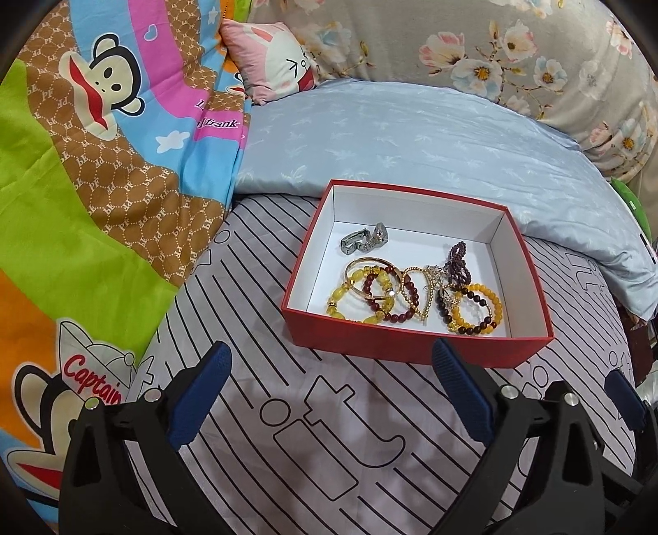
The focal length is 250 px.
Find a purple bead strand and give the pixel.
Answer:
(457,263)

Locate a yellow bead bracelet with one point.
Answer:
(350,307)

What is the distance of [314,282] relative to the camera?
268mm

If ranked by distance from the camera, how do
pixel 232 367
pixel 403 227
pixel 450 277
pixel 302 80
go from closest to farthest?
1. pixel 232 367
2. pixel 450 277
3. pixel 403 227
4. pixel 302 80

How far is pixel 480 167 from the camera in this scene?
38.2 cm

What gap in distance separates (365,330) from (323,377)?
0.225 feet

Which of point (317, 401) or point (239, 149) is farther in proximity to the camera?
point (239, 149)

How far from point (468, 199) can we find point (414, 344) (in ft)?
0.639

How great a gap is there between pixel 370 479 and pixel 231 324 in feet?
0.629

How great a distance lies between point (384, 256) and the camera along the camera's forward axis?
29.2 cm

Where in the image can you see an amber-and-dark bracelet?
(477, 310)

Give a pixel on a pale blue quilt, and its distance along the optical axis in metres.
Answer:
(411, 136), 0.454 metres

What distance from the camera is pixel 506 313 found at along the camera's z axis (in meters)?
0.229

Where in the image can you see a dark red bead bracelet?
(397, 302)

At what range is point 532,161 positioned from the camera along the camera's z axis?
437mm

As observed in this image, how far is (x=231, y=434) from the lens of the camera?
0.548 ft

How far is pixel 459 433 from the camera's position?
15.9 cm

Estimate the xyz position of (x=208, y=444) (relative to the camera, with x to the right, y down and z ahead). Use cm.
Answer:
(-10.2, 15.1, 15.8)

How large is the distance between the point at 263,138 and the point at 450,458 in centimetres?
56.8

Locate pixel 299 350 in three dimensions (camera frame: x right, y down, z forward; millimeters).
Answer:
(-27, 75, 220)

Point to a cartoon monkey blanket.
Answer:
[82, 173]

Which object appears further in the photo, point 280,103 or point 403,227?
point 280,103

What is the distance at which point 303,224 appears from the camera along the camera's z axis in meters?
0.329
